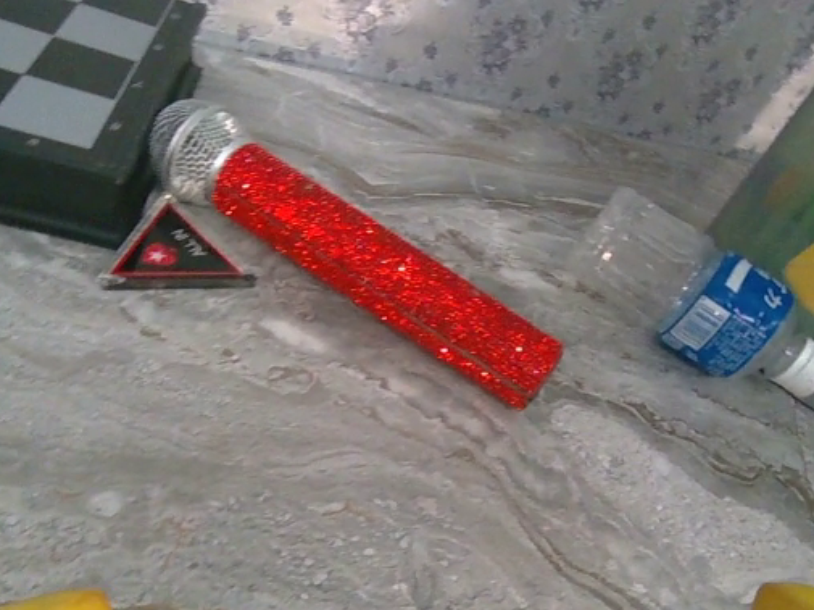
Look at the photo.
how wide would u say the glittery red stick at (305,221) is My estimate is 3.7 centimeters.
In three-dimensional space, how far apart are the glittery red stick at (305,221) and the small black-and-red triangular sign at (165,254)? I get 6.8 centimeters.
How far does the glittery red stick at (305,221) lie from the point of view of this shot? The camera is 30.0 centimeters from the glittery red stick at (305,221).
